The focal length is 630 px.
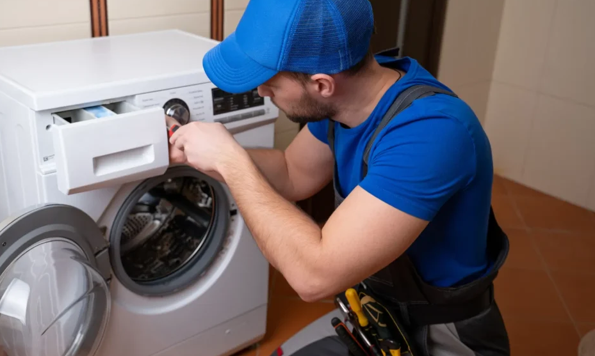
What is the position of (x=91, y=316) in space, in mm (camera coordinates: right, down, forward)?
(-478, 321, 1448)

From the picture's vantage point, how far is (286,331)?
2.15m

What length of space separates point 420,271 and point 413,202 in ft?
0.93

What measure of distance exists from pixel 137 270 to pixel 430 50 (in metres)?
1.68

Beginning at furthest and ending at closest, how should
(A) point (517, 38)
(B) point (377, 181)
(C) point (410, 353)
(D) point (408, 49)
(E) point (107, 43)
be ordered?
(A) point (517, 38) → (D) point (408, 49) → (E) point (107, 43) → (C) point (410, 353) → (B) point (377, 181)

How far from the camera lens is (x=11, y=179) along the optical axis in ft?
4.78

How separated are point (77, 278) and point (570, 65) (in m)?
2.44

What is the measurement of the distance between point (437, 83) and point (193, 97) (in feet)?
1.92

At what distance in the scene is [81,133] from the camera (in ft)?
4.00

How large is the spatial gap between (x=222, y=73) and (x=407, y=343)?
68 centimetres

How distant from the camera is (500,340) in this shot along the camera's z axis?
4.48 feet

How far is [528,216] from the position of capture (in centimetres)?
295

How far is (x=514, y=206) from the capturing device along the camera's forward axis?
3.04 meters

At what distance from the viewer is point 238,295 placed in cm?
187

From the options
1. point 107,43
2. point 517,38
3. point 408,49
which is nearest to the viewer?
point 107,43

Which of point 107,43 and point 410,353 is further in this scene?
point 107,43

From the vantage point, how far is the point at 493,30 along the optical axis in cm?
311

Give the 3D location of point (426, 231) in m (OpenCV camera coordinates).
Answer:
(0.26, 0.11, 1.26)

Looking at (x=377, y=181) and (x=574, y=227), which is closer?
(x=377, y=181)

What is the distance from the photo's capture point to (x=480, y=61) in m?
3.12

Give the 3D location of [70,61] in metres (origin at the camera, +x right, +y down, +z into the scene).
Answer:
(-0.56, -0.29, 1.55)

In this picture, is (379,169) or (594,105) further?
(594,105)

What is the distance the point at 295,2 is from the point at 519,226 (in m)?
2.10
